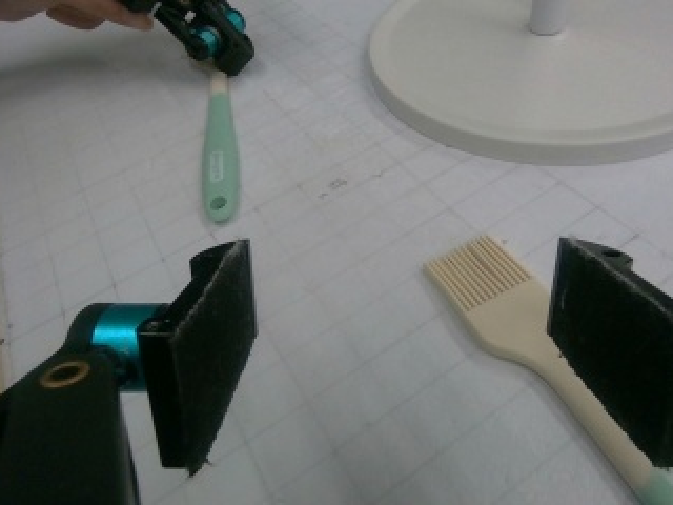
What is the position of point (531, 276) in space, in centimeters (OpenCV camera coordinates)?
(7.2, 0.9, 16.5)

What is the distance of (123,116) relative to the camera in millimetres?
297

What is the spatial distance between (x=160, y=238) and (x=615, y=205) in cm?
20.5

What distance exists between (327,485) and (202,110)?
0.230 meters

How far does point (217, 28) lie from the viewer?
0.924 ft

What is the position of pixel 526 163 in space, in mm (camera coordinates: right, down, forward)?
(89, -42, 209)

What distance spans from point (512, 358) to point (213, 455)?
4.14 inches

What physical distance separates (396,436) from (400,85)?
182 millimetres

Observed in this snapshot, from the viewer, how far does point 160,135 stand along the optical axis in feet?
0.906

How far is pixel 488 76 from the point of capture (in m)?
0.240

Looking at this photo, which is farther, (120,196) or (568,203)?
(120,196)

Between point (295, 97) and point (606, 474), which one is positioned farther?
point (295, 97)

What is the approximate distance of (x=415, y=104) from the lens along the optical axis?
0.235 meters

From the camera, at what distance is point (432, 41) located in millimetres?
271

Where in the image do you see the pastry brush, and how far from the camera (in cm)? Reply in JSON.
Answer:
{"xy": [497, 289], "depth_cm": 16.5}

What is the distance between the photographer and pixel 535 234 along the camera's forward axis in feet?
0.607

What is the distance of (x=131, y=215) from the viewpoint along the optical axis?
9.30 inches

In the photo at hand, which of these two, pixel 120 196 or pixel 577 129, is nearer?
pixel 577 129
